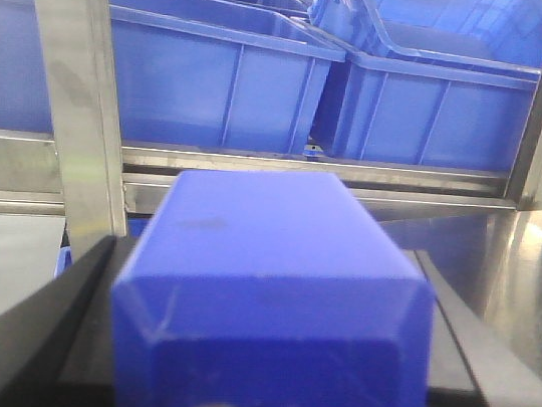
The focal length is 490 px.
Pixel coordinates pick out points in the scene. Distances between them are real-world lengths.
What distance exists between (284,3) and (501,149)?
0.622 metres

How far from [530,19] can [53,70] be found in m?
0.859

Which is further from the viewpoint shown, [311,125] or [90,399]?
[311,125]

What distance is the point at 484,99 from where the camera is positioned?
0.709 metres

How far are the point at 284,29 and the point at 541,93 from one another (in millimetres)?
386

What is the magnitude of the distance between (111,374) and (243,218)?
0.033 metres

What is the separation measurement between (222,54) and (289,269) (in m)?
0.560

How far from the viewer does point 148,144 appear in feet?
1.939

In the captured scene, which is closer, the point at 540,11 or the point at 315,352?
the point at 315,352

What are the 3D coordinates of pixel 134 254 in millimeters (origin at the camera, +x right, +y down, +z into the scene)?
(-21, 8, 75)

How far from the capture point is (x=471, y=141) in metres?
0.741

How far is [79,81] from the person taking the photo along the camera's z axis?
0.471 meters

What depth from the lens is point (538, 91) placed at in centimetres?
67.1

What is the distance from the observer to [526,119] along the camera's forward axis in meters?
0.700

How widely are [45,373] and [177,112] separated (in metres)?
0.565

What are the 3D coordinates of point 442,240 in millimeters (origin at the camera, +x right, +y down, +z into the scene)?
(214, 46, 639)

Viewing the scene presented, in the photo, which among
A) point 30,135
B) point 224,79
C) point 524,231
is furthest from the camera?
point 524,231

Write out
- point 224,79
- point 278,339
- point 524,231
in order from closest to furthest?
point 278,339, point 224,79, point 524,231

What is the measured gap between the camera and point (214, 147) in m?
0.644

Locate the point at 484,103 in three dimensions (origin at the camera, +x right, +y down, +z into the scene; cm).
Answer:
(30.1, -14.3, 71.1)

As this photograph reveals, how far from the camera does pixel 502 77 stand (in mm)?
690

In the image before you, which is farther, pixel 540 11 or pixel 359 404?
pixel 540 11

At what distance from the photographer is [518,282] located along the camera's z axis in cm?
56.7
